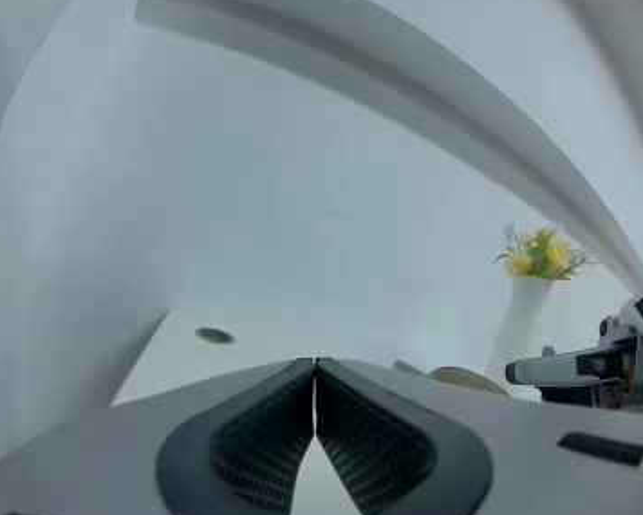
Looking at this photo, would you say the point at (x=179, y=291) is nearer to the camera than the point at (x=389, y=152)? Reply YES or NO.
YES
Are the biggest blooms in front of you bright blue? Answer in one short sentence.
No, the biggest blooms are yellow.
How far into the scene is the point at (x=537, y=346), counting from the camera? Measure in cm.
41.6 centimetres
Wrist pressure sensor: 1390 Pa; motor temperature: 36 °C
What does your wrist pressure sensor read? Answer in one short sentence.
My wrist pressure sensor reads 1390 Pa.
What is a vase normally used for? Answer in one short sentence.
A vase is normally used to hold and display flowers.
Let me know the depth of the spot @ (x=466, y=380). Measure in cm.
35.5 centimetres
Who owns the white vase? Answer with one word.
Unknown
